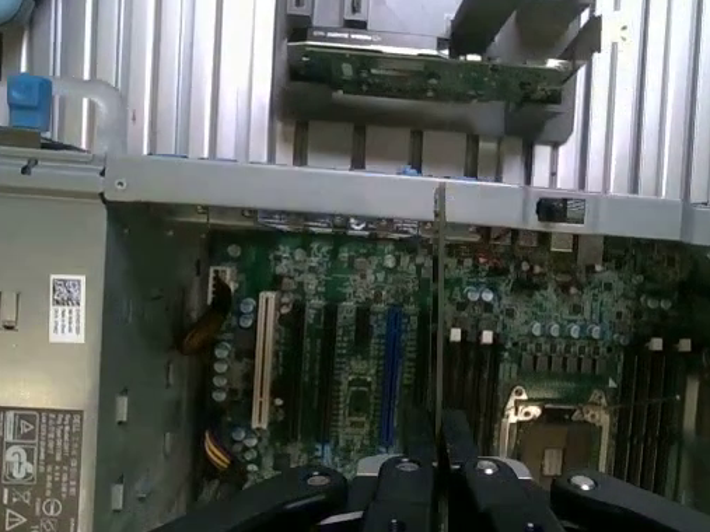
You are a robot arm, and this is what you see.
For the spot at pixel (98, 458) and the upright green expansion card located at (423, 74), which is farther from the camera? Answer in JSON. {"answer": "upright green expansion card located at (423, 74)"}
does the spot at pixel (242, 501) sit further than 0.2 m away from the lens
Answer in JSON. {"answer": false}
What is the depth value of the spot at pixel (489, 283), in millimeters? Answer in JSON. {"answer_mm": 364}
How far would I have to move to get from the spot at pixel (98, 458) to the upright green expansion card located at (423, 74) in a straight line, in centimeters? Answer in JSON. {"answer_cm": 25.2}
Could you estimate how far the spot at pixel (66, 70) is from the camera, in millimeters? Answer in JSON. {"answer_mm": 372}
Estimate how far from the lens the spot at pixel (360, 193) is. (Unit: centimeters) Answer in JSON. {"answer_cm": 21.0}
